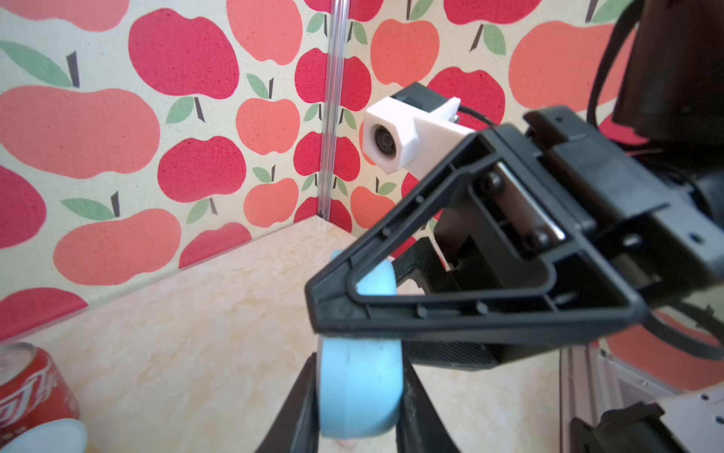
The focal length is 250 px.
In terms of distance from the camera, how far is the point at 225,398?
359 mm

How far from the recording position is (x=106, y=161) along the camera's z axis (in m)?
0.434

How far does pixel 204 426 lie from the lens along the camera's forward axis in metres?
0.327

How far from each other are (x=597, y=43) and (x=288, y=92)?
2.078 ft

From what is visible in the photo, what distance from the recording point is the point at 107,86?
1.334ft

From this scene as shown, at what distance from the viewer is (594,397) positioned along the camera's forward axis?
0.441m

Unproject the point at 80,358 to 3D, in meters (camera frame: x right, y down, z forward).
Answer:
(-0.410, 0.189, 0.375)

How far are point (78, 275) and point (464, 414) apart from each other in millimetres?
687

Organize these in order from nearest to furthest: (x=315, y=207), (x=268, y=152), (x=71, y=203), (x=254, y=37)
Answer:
(x=71, y=203) → (x=254, y=37) → (x=268, y=152) → (x=315, y=207)

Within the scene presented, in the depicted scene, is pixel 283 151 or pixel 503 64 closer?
pixel 503 64

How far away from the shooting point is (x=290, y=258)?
647mm

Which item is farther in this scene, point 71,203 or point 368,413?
point 71,203

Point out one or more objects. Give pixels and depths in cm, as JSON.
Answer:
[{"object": "light blue case", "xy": [360, 392], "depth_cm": 7.3}]

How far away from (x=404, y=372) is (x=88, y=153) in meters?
0.582

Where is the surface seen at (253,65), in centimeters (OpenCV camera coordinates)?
(-23.6, -33.3, 57.6)

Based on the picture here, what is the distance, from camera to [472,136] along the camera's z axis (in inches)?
4.05

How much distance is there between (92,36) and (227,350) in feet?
1.629

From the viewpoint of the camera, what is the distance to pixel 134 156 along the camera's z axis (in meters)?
0.462
